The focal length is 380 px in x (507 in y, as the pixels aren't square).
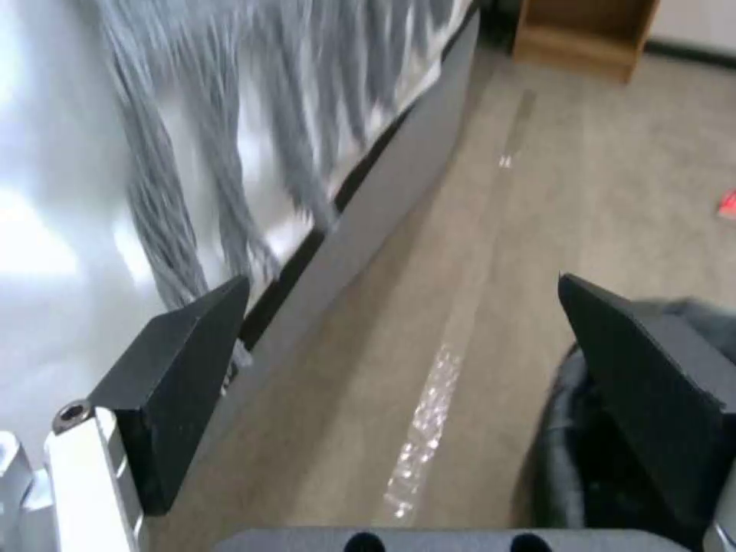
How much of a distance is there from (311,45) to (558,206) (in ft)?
2.58

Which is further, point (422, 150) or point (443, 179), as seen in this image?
point (443, 179)

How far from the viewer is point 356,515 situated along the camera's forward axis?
455 millimetres

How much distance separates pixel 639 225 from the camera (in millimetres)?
819

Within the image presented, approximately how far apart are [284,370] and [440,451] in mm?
245

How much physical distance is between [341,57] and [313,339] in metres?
0.41

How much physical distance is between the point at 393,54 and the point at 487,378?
39.4 centimetres

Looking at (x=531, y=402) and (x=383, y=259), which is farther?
(x=383, y=259)

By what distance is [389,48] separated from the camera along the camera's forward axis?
0.999 feet

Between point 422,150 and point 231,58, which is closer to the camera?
point 231,58

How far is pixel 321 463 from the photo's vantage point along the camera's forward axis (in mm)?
490

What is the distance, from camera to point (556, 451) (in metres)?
0.21

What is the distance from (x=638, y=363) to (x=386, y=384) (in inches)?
19.00

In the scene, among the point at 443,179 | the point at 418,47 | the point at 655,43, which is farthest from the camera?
the point at 655,43

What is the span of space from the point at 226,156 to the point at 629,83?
1555 millimetres

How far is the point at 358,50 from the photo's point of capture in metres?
0.26

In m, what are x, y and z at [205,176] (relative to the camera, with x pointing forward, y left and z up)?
(0.164, 0.073, 0.034)

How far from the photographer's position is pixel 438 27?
16.45 inches

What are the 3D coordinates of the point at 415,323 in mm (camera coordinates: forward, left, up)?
(633, -75, -56)

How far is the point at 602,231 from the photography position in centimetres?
80.2

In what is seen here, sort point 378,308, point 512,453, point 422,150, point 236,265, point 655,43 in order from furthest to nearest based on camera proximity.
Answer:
1. point 655,43
2. point 422,150
3. point 378,308
4. point 512,453
5. point 236,265

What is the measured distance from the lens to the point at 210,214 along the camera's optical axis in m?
0.17

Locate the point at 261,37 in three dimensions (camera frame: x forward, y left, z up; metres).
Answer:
(0.175, 0.051, 0.085)
